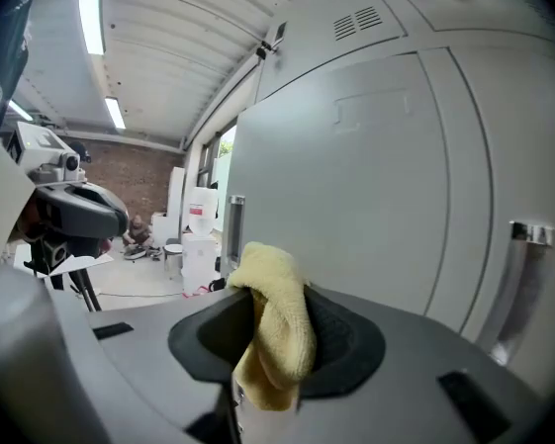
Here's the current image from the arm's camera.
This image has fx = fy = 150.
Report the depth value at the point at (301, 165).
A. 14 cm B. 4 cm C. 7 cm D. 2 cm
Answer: A
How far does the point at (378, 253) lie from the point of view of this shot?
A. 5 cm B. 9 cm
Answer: B
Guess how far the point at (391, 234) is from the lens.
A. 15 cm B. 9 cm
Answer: B
